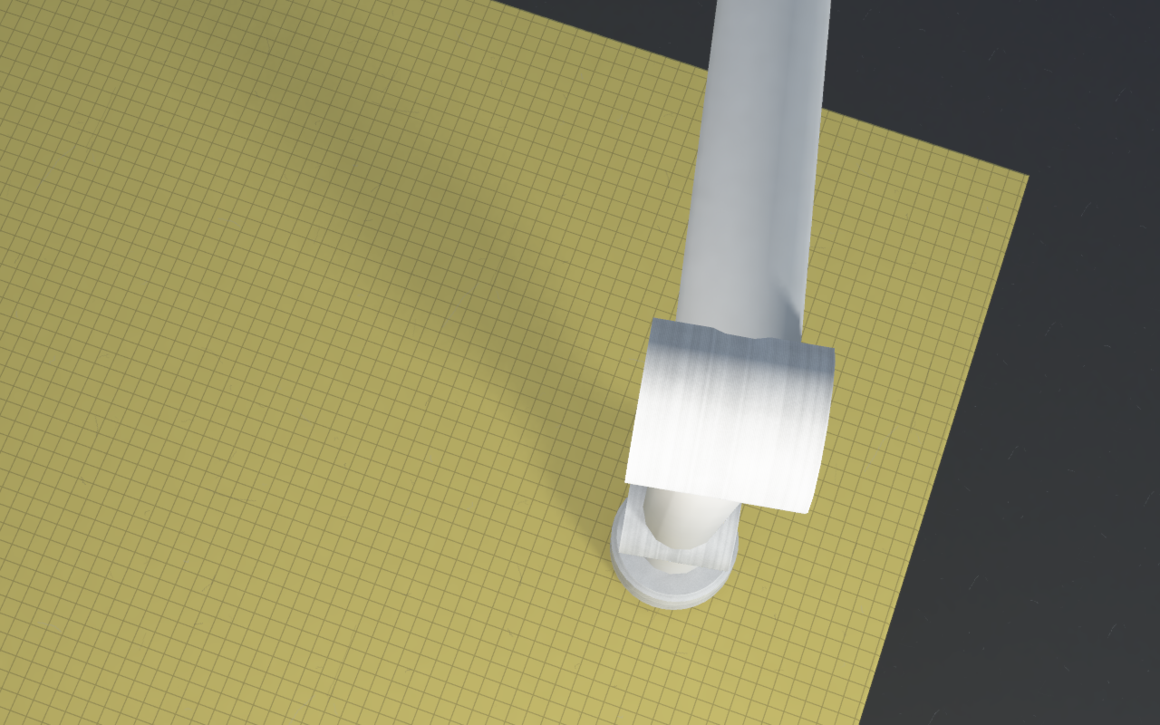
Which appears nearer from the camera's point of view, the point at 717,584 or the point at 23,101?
the point at 717,584

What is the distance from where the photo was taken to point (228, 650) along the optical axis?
4.912ft

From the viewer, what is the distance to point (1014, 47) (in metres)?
2.423

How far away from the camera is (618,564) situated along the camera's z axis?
4.889ft

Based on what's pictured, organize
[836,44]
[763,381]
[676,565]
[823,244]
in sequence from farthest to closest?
1. [836,44]
2. [823,244]
3. [676,565]
4. [763,381]

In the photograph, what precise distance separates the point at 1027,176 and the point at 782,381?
854 mm

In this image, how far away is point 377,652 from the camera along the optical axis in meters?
1.499

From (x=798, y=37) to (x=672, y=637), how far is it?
0.652 metres

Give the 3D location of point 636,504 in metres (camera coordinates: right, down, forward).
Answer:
(0.038, 0.094, 1.395)

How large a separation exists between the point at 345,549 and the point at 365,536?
0.057ft

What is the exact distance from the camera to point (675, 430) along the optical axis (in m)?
0.831

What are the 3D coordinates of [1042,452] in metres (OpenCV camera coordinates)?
(0.500, 0.097, 2.266)

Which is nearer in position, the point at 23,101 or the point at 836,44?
the point at 23,101

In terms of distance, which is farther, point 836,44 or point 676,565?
point 836,44

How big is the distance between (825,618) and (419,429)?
1.076 feet

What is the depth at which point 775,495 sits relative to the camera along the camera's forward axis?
843mm

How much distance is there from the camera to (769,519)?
5.039 ft

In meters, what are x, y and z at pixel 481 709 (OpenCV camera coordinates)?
(-0.070, 0.246, 1.487)

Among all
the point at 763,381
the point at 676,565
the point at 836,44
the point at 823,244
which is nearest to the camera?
the point at 763,381

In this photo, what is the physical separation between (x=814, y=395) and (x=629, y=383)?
2.423 feet

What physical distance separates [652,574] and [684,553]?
0.087 meters

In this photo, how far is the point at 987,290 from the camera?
5.241 ft

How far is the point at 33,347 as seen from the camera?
61.73 inches
